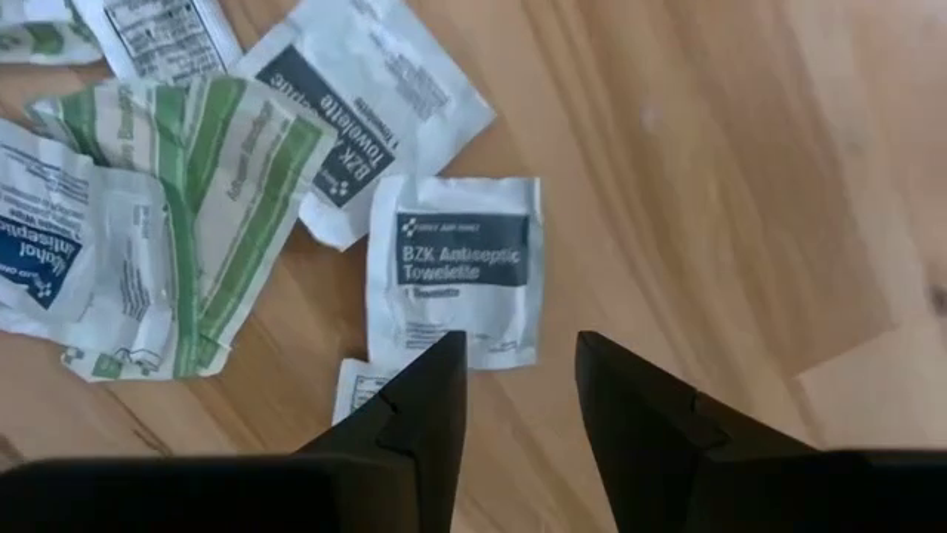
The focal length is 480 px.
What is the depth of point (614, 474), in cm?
8.3
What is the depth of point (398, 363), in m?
0.14
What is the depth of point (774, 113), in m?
0.13
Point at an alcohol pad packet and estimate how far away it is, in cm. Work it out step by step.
Position in the image: (455, 237)
Opposite edges: (368, 270), (542, 274)
Apparent span = √((542 - 368)² + (274 - 270)²) = 174 px
True span ≈ 4.9 cm
Distance from the camera = focal length × true span / apparent span = 480 × 4.9 / 174 = 13.5 cm
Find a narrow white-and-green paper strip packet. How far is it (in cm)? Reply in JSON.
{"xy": [231, 142], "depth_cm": 11.9}
